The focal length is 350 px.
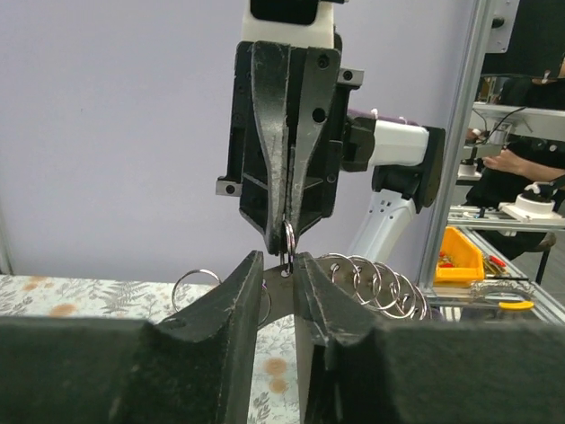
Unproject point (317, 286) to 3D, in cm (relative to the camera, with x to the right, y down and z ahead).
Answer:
(1.0, 2.2, 10.2)

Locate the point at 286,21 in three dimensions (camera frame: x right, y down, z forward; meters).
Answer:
(0.002, -0.116, 0.212)

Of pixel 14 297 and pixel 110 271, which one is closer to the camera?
pixel 14 297

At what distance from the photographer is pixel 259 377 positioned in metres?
0.557

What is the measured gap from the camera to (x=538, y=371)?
30 mm

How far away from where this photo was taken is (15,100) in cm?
72.5

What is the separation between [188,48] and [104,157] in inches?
11.75

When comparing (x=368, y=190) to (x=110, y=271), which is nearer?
(x=368, y=190)

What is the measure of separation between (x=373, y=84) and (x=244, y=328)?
2.281ft

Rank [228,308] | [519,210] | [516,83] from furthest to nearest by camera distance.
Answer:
1. [519,210]
2. [516,83]
3. [228,308]

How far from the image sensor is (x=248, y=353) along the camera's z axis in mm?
85

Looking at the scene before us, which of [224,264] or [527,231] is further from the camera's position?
[527,231]

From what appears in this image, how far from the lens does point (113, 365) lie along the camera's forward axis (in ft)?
0.101

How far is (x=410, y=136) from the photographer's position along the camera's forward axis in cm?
47.0

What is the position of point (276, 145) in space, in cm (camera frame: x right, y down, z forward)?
(-0.3, -3.3, 17.7)

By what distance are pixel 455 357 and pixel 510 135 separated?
1.067m

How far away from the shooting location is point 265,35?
210 millimetres

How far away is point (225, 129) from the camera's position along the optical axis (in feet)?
2.414

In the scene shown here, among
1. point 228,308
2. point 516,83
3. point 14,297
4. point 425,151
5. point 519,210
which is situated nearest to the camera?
point 228,308

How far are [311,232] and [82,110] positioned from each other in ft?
1.837

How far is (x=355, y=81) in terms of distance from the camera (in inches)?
8.54

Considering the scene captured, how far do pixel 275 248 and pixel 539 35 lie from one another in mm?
858

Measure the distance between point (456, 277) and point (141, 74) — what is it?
837 millimetres
